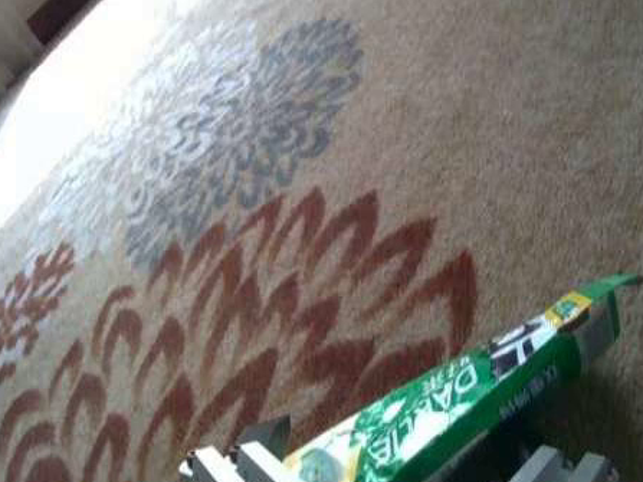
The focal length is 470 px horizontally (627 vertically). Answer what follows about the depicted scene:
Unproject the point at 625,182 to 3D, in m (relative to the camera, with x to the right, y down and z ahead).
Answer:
(0.184, -0.027, 0.267)

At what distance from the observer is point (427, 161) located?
35.5cm

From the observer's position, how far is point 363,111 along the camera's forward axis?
1.426 feet

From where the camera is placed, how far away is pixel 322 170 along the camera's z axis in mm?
409

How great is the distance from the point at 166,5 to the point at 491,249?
840 millimetres

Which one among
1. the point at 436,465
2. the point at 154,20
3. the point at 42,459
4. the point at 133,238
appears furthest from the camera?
the point at 154,20

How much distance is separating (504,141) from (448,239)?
7.9cm

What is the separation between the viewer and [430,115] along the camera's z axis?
1.269ft

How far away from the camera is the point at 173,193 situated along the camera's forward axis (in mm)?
499

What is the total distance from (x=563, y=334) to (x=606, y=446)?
2.12 inches

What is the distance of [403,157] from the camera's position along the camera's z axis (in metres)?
0.371

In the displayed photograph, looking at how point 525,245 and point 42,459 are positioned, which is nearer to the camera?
point 525,245

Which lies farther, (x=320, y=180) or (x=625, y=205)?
(x=320, y=180)

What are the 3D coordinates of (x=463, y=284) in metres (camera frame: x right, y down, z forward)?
(0.087, 0.020, 0.276)

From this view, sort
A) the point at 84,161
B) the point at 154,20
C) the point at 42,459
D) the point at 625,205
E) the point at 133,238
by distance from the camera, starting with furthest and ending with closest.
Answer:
the point at 154,20
the point at 84,161
the point at 133,238
the point at 42,459
the point at 625,205

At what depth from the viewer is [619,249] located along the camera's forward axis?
24.4cm

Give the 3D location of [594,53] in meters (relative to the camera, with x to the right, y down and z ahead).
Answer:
(0.209, -0.108, 0.343)

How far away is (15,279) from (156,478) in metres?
0.343

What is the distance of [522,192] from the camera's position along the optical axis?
0.977 ft

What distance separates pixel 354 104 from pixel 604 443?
1.045 feet

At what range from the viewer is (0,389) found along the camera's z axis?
43.1 cm

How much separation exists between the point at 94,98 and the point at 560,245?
754 mm
